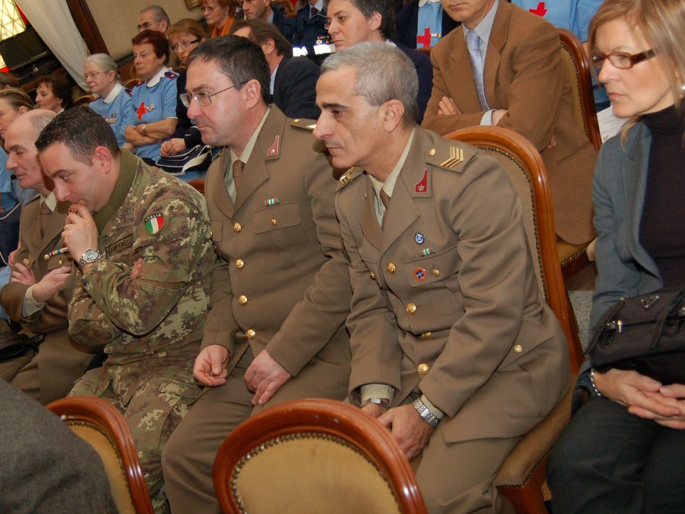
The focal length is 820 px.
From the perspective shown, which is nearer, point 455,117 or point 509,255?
point 509,255

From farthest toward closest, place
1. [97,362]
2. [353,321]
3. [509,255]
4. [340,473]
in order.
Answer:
[97,362], [353,321], [509,255], [340,473]

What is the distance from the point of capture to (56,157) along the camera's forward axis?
2566 mm

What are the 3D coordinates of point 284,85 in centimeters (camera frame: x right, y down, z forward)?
(-27, -80, 380)

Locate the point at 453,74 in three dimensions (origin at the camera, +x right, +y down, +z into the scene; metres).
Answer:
(0.44, -0.72, 3.21)

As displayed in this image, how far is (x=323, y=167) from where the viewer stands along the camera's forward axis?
253 centimetres

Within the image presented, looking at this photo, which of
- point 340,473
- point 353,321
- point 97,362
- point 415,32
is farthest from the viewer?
point 415,32

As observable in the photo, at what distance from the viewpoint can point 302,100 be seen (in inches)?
148

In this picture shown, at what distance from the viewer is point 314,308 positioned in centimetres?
241

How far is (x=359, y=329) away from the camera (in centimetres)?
226

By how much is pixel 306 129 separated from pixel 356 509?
1471 millimetres

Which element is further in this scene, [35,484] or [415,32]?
[415,32]

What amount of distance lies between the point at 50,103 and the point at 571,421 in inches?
210

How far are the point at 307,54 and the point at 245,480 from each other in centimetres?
379

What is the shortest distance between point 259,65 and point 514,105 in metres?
0.90

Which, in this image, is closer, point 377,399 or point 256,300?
point 377,399

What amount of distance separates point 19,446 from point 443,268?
3.47 ft

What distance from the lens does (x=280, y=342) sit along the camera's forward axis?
2411 mm

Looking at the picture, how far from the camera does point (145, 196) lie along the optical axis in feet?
8.66

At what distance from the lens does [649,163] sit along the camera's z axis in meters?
1.90

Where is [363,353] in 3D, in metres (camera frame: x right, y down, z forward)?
(0.05, 0.25, 2.18)

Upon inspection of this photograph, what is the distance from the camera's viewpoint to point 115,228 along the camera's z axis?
2.65 metres

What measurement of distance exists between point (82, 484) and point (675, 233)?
1.35 metres
